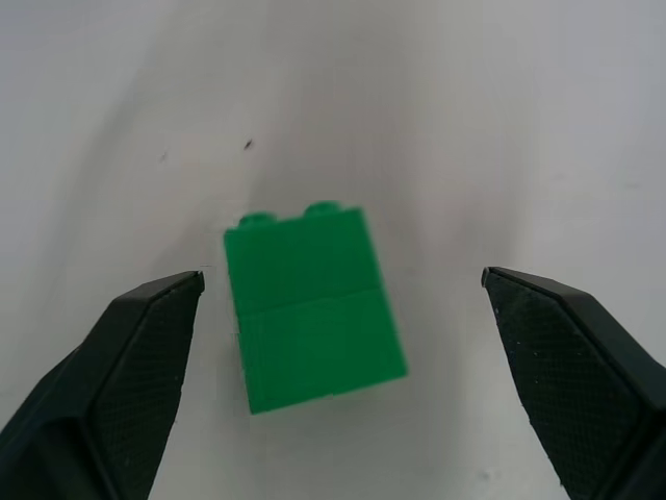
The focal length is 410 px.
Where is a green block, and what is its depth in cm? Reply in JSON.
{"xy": [317, 335], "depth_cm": 9.1}
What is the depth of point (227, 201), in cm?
12.9
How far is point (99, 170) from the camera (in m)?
0.132
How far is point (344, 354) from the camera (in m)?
0.090
